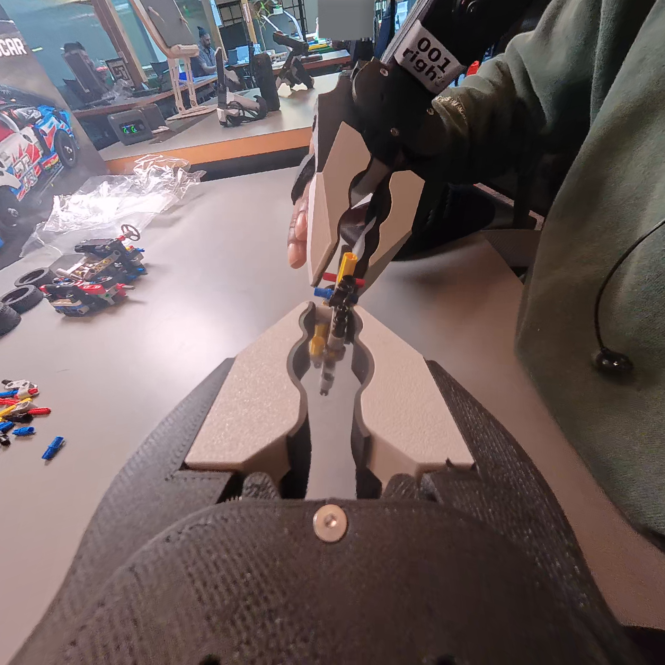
Q: What is the distance between the camera and the spot at pixel [81, 474], in mm? Tell me briefly.
A: Close to 190 mm.
Q: Which is at less depth: the spot at pixel [479, 94] or the spot at pixel [21, 252]? Tell me briefly.
A: the spot at pixel [479, 94]
Q: Out of the spot at pixel [535, 399] and the spot at pixel [102, 664], which is closer in? Tell me briefly.
A: The nearer one is the spot at pixel [102, 664].
Q: I'd like the distance from the camera to the spot at pixel [493, 161]. I need it in mm. Tell me briefly.
A: It's roughly 295 mm from the lens.
